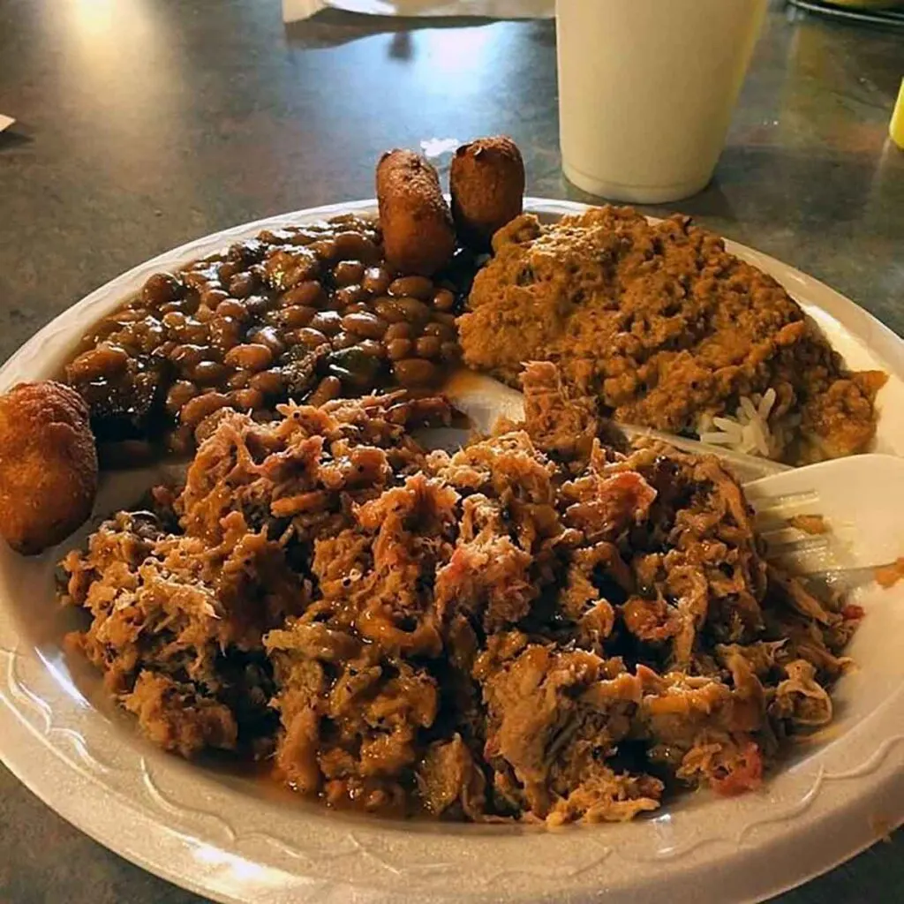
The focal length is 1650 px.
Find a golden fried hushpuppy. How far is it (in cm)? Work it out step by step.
Position in the image: (413, 214)
Edge pixels: (398, 150), (427, 275)
Span in pixels = sqrt((427 - 398)^2 + (275 - 150)^2) = 128 px
Actual span: about 3.9 cm
Depth = focal length * actual span / span in pixels = 1650 * 3.9 / 128 = 50.3 cm
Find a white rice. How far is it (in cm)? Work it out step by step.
Position in the image: (749, 427)
Edge pixels: (697, 428), (796, 425)
Span in pixels = sqrt((796 - 697)^2 + (428 - 425)^2) = 99 px
Actual span: about 2.7 cm
Depth = focal length * actual span / span in pixels = 1650 * 2.7 / 99 = 45.0 cm
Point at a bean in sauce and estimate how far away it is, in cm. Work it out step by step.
Position in the image: (266, 332)
Edge pixels: (68, 380), (469, 277)
Span in pixels = sqrt((469 - 68)^2 + (380 - 277)^2) = 414 px
Actual span: about 11.9 cm
Depth = focal length * actual span / span in pixels = 1650 * 11.9 / 414 = 47.4 cm
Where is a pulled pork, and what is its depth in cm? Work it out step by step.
Position in the image: (459, 613)
Edge pixels: (69, 575), (839, 651)
Span in pixels = sqrt((839 - 69)^2 + (651 - 575)^2) = 774 px
Actual span: about 18.0 cm
Depth = focal length * actual span / span in pixels = 1650 * 18.0 / 774 = 38.4 cm
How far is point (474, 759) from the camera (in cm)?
37.2
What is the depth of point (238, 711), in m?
0.382
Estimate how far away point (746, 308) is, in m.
0.466
